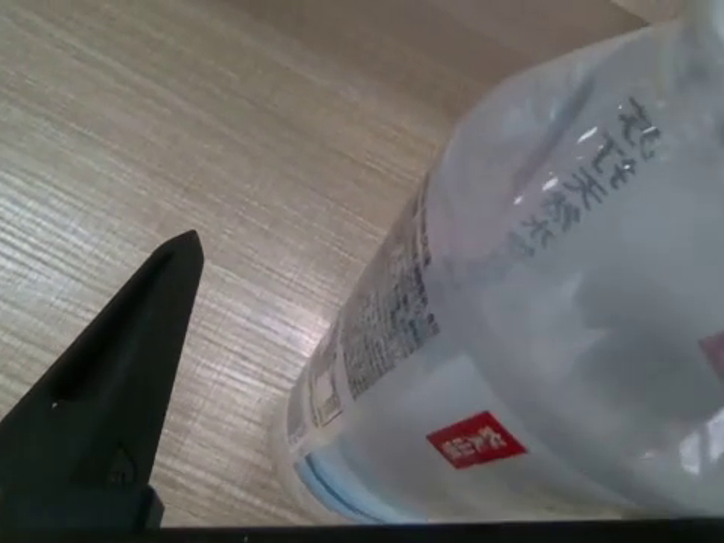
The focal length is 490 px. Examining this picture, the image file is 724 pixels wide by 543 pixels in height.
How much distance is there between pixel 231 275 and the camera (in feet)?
0.664

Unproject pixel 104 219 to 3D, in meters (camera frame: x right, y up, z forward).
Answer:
(-0.103, 0.021, 0.196)

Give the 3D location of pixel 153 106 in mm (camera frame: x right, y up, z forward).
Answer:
(-96, 76, 223)

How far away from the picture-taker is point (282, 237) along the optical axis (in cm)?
21.6

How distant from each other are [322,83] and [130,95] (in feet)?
0.308

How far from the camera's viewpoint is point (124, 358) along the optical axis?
0.080m

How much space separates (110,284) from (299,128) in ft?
0.374

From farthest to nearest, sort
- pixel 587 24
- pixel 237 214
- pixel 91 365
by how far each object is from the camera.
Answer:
pixel 587 24
pixel 237 214
pixel 91 365

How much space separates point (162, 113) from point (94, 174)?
43mm

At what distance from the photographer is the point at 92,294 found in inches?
7.21

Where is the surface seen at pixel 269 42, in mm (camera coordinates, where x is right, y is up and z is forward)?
(-49, 121, 259)

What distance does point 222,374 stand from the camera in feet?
0.609

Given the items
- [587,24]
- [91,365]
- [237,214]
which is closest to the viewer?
[91,365]

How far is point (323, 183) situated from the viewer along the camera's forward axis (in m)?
0.234

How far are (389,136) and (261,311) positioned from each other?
0.118 m

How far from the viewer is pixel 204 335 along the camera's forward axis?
18.9 centimetres

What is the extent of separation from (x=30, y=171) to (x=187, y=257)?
0.136 meters

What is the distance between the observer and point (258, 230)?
21.4cm

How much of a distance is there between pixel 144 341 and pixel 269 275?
0.122m

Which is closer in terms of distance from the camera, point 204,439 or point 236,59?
point 204,439

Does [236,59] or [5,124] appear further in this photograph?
[236,59]

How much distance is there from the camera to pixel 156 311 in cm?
9.0

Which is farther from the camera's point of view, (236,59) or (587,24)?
(587,24)
